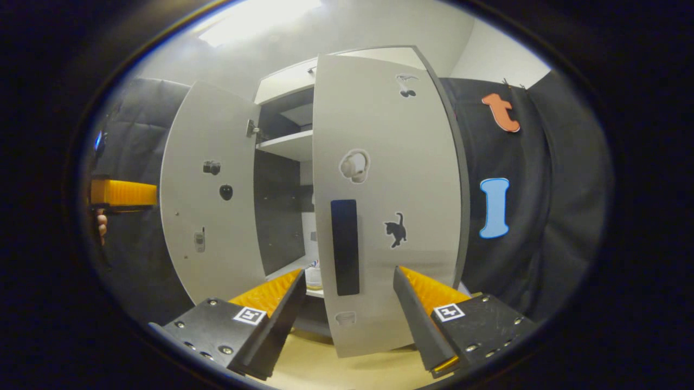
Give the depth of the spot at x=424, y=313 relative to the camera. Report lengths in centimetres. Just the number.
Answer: 7
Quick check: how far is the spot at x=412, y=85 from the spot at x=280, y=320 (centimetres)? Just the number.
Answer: 44
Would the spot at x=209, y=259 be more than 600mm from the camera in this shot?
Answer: Nope
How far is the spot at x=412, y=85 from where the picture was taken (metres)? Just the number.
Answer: 0.27
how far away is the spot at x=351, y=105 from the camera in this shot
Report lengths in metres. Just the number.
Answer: 0.27
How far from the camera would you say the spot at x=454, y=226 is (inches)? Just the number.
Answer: 11
